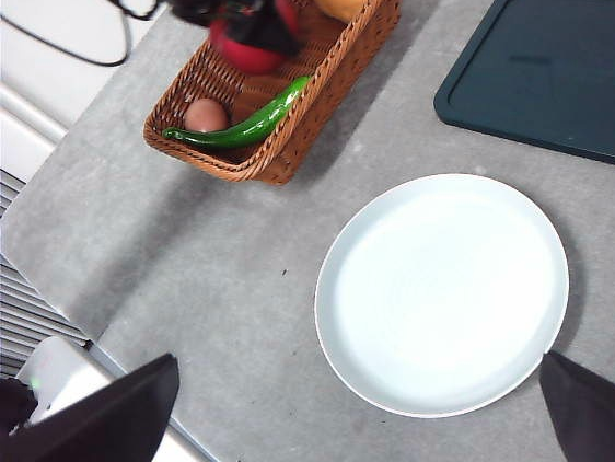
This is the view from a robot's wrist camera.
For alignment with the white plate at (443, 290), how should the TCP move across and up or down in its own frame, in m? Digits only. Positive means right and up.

[0.062, -0.087]

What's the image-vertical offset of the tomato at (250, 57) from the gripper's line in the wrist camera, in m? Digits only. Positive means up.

0.073

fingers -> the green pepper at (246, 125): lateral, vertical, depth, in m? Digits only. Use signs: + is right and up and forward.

[-0.113, 0.009, 0.406]

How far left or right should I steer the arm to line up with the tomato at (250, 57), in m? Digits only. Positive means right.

-0.107

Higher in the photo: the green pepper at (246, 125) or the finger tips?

the green pepper at (246, 125)

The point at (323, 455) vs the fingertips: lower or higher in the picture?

lower

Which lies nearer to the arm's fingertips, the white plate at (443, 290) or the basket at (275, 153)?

white plate

